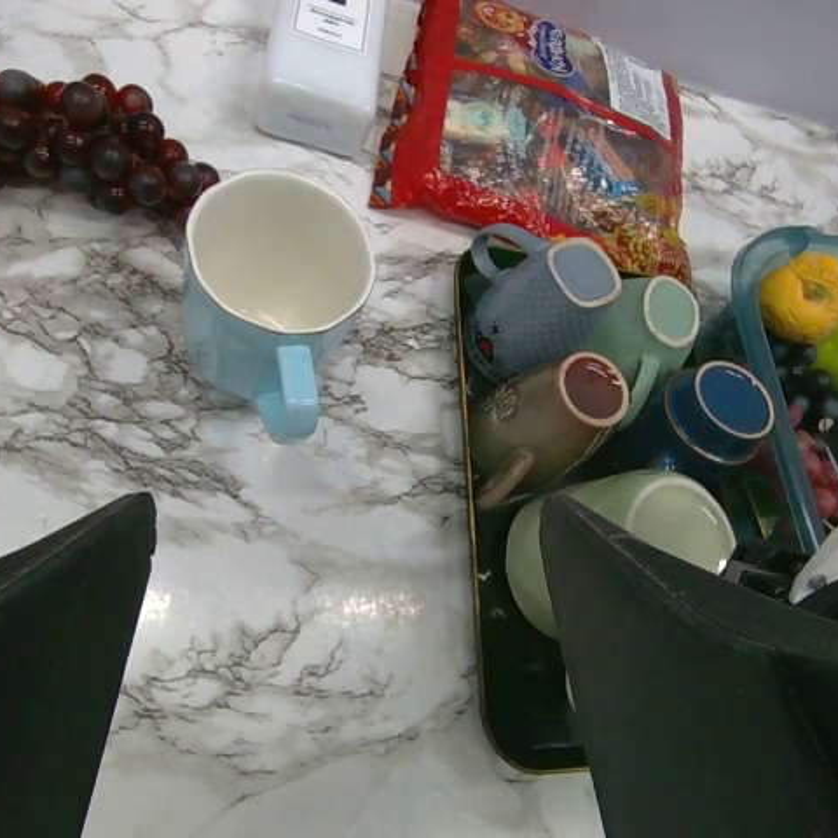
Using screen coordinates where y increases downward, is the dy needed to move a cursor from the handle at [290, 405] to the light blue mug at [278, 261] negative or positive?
negative
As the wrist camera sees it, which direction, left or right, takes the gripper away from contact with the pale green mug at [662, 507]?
left
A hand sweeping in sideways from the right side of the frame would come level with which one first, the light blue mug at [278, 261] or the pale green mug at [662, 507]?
the pale green mug
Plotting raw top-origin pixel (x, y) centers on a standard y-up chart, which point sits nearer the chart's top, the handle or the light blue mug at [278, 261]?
the handle
